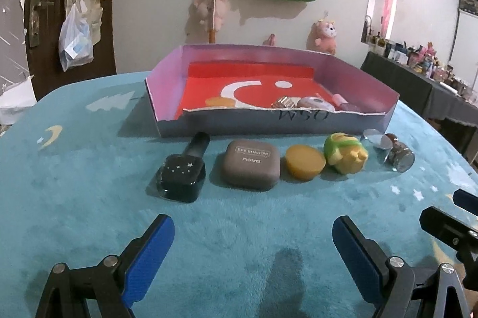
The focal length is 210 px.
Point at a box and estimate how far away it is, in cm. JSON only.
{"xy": [375, 100], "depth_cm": 27.9}
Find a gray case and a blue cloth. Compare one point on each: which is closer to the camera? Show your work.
Gray case: pixel (251, 164), depth ≈ 16.5 cm
Blue cloth: pixel (253, 295), depth ≈ 10.3 cm
Depths: 10.3 < 16.5
Closer to the camera: blue cloth
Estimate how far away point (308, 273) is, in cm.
11.5
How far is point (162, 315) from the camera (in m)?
0.085
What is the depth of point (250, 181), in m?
0.163
